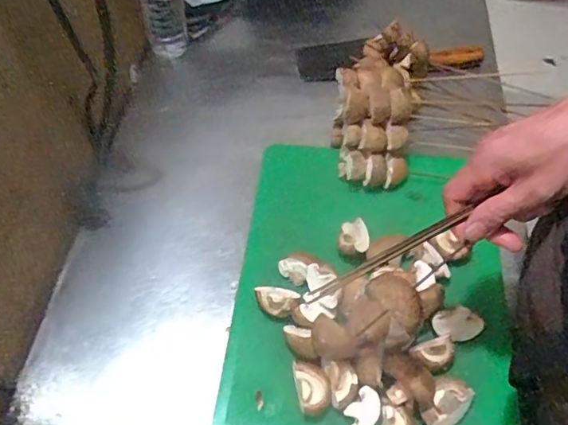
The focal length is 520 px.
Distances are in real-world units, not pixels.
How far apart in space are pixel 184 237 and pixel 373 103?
1.020 feet

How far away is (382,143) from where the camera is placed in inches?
27.81

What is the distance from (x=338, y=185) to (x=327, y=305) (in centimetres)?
20.7

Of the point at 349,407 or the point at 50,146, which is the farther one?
the point at 50,146

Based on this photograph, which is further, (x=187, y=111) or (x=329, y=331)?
(x=187, y=111)

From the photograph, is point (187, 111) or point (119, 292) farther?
point (187, 111)

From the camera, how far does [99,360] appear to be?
603 millimetres

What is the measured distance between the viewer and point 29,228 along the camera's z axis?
0.65 meters

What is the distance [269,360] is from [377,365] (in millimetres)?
122

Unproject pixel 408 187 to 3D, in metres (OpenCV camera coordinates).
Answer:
(0.175, -0.034, 0.735)

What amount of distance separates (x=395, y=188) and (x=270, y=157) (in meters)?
0.18

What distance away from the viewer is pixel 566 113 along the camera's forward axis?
39.8cm

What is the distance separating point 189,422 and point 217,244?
22.8 centimetres

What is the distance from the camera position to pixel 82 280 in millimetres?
643

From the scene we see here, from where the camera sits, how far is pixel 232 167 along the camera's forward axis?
787 millimetres

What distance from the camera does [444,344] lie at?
56.0cm

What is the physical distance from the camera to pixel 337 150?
29.72 inches

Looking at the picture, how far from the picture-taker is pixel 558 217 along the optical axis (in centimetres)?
42.7

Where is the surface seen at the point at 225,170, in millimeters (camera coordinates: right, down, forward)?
(-89, -61, 781)

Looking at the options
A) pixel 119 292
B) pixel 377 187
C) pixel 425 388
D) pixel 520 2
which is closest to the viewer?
pixel 425 388

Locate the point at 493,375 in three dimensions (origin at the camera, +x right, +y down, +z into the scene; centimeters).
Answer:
(23.5, 18.4, 57.2)

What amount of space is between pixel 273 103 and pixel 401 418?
53.9cm

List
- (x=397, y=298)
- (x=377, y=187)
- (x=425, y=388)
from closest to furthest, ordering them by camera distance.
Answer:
(x=397, y=298), (x=425, y=388), (x=377, y=187)
